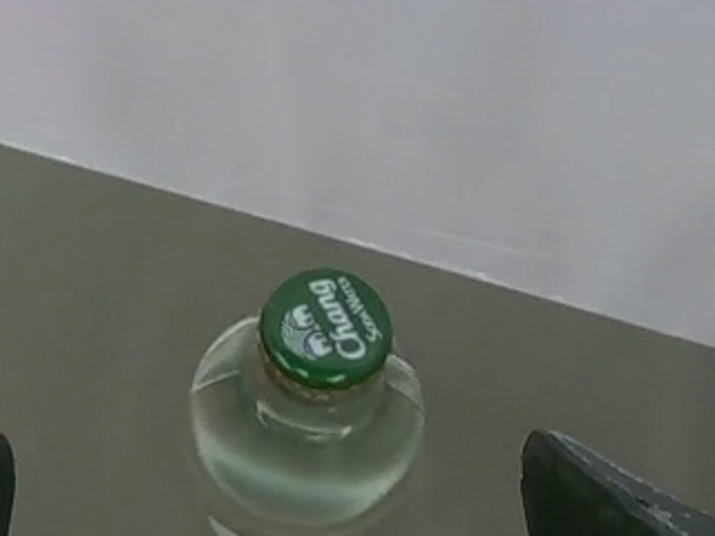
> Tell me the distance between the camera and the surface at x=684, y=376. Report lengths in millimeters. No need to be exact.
366
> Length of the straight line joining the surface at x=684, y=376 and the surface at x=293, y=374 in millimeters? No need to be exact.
243
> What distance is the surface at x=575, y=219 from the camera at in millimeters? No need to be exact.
324
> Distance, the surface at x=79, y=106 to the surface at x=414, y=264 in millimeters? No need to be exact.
150
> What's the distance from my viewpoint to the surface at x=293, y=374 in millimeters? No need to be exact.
173
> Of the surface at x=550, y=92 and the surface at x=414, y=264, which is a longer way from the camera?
surface at x=414, y=264
